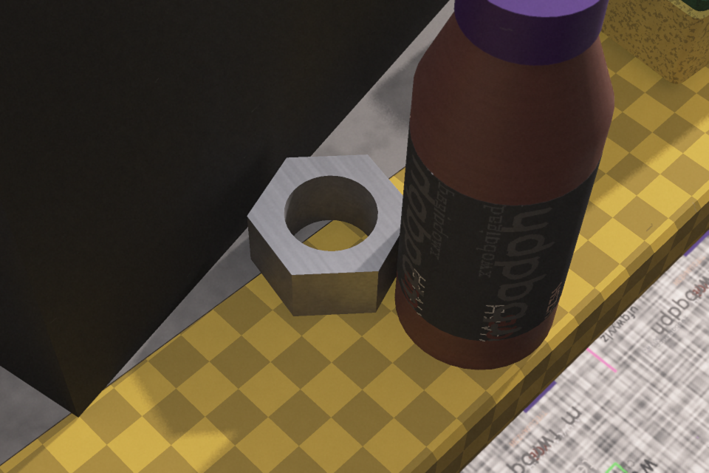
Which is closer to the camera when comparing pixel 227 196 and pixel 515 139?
pixel 515 139

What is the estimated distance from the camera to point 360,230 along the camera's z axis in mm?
348

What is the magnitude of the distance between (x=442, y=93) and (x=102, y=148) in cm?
7.3

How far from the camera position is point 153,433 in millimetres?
310

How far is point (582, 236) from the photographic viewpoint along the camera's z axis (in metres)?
0.35

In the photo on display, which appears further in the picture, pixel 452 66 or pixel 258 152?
pixel 258 152

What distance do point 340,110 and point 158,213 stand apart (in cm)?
8.7

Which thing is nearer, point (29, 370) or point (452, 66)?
point (452, 66)

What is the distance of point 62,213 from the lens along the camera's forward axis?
0.26m

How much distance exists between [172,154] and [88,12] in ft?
0.20

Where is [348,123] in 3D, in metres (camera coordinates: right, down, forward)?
(-0.002, -0.034, 0.370)

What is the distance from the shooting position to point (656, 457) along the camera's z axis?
1.20 m

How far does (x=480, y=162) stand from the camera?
254mm

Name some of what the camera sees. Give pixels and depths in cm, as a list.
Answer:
- bottle (499, 175): 25.6 cm

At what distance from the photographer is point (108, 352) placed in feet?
1.01

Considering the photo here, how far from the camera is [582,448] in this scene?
120.7cm

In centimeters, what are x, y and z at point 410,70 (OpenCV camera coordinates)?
(1.8, -5.2, 38.3)
